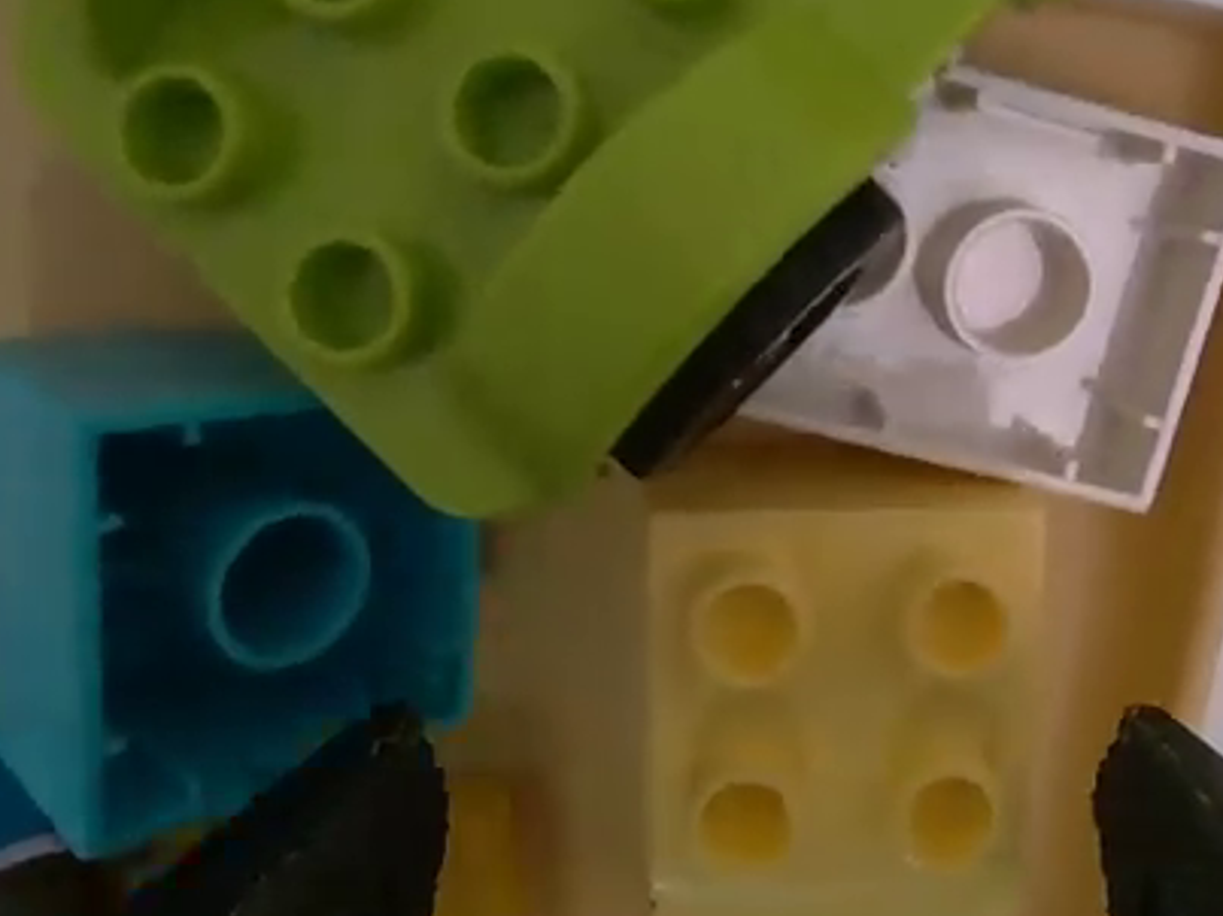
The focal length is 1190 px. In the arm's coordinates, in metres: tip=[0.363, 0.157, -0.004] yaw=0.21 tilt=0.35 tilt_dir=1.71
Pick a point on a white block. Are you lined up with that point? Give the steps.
White block: pixel (1024, 283)
Going straight down, the gripper lands at: (766, 771)
Gap right in the image: about 0.023 m
Gap up in the image: about 0.038 m
Image right, in the arm's axes = (cos(yaw), sin(yaw)) = (cos(0.21), sin(0.21)) = (0.978, 0.208)
Image up, in the arm's axes = (-sin(yaw), cos(yaw)) = (-0.208, 0.978)
Move = gap right * image right + gap up * image up = 0.023 * (0.978, 0.208) + 0.038 * (-0.208, 0.978) = (0.015, 0.042) m
Goal = tip + move = (0.363, 0.157) + (0.015, 0.042) = (0.378, 0.199) m
Length of the move = sqrt(0.015^2 + 0.042^2) = 0.045 m
Lined up (within 0.02 m)? 0.045 >= 0.02, so no
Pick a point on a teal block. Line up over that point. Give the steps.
Teal block: pixel (216, 574)
Going straight down, the gripper lands at: (766, 771)
Gap right in the image: about -0.040 m
Gap up in the image: about 0.019 m
Image right, in the arm's axes = (cos(yaw), sin(yaw)) = (cos(0.21), sin(0.21)) = (0.978, 0.208)
Image up, in the arm's axes = (-sin(yaw), cos(yaw)) = (-0.208, 0.978)
Move = gap right * image right + gap up * image up = -0.040 * (0.978, 0.208) + 0.019 * (-0.208, 0.978) = (-0.043, 0.010) m
Goal = tip + move = (0.363, 0.157) + (-0.043, 0.010) = (0.320, 0.167) m
Length of the move = sqrt((-0.043)^2 + 0.010^2) = 0.044 m
Lined up to begin with (within 0.02 m)? 0.044 >= 0.02, so no
